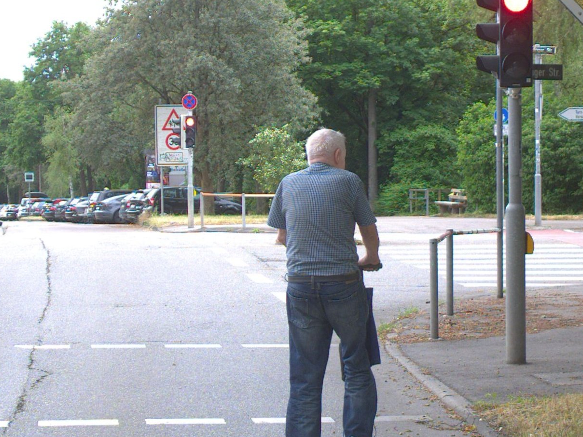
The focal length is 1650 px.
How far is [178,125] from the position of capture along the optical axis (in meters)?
54.7

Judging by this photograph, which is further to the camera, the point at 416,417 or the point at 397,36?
the point at 397,36

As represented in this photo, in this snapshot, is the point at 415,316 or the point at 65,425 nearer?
the point at 65,425

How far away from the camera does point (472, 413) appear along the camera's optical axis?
36.3ft

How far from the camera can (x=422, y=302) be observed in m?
20.9

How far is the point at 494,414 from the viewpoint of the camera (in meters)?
10.8

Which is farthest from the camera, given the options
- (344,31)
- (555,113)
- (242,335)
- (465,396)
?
(344,31)

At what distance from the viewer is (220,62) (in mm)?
51388

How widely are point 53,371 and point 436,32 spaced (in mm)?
50615

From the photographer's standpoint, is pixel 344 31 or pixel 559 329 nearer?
pixel 559 329

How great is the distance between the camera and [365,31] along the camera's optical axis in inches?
2443

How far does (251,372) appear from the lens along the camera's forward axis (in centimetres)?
1368

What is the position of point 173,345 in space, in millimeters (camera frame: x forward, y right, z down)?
(15824, -1133, 1206)

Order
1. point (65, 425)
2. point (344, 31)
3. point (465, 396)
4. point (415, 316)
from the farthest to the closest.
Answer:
point (344, 31) > point (415, 316) > point (465, 396) > point (65, 425)

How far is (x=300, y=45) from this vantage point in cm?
5294

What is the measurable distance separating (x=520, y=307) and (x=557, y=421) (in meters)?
10.2

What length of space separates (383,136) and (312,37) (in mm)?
8413

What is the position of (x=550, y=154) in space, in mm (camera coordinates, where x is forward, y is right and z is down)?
(45517, 7104, -1742)

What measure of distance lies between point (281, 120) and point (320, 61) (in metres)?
2.27

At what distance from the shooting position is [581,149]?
44.4 metres

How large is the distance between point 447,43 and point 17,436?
178 ft

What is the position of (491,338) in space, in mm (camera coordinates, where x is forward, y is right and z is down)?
(16001, 1932, 1156)

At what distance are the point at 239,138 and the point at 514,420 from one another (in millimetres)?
43681
